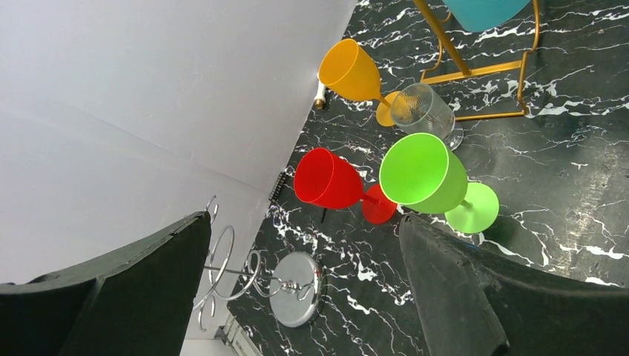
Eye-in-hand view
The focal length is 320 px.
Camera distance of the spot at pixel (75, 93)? 21.5 inches
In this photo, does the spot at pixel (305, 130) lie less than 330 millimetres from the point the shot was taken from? no
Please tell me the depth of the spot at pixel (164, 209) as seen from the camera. 26.5 inches
